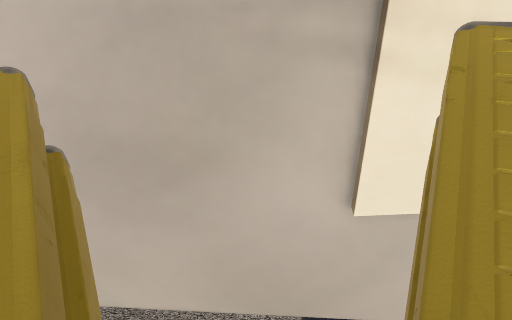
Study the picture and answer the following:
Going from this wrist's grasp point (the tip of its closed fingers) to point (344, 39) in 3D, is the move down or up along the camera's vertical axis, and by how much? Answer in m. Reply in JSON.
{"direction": "up", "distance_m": 0.061}

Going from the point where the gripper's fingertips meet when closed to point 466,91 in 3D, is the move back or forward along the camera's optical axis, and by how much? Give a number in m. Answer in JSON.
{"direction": "back", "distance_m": 0.042}

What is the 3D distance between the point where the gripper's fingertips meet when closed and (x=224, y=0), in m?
0.154

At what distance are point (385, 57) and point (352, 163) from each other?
0.102m

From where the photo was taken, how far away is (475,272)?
0.222ft

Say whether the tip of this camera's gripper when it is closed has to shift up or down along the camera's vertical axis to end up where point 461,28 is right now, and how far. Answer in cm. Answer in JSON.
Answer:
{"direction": "up", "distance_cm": 1.9}

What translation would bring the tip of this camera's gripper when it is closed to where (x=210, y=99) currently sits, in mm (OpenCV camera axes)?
(-28, -25, 178)

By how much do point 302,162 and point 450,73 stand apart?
10.07 inches

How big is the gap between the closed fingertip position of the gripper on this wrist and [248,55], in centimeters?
16.4

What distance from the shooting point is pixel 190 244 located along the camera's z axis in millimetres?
428

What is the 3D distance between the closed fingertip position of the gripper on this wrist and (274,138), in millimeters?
203

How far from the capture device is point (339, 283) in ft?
1.561

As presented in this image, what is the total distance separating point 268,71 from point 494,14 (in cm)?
14.3

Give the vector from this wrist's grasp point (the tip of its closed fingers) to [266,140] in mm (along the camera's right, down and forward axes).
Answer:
(12, 3, 203)

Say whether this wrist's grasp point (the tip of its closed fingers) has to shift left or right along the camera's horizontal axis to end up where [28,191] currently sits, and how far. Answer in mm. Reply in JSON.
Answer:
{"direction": "left", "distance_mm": 42}

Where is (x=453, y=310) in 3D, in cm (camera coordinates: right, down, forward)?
(2.8, 2.1, 6.4)

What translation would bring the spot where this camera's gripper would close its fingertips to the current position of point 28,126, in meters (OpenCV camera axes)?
(-0.051, 0.010, -0.035)

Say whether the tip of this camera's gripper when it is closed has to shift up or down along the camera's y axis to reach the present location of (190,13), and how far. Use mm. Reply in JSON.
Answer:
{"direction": "up", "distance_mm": 73}

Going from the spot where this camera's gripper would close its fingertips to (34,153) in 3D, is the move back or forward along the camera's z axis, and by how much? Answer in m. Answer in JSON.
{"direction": "back", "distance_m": 0.040}

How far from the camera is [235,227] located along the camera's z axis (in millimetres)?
414
